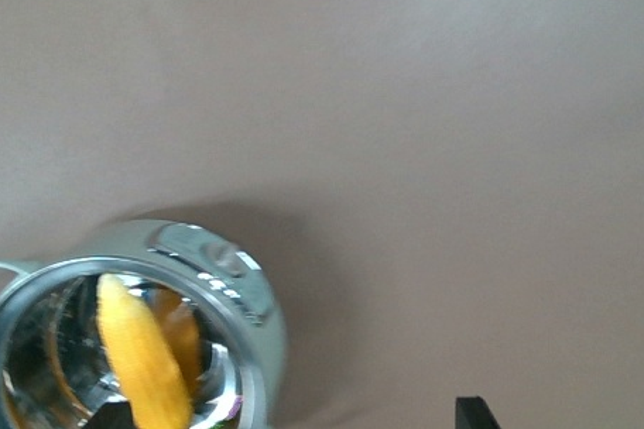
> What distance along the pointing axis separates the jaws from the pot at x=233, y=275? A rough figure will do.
approx. 0.28 meters
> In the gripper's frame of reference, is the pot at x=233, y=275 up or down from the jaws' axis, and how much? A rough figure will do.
down: 0.03 meters
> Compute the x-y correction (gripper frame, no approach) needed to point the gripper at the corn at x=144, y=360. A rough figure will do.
left: 0.14 meters and down: 0.10 meters
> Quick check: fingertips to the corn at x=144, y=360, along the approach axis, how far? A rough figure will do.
approx. 0.28 meters
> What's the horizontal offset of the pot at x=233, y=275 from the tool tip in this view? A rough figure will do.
left: 0.07 meters
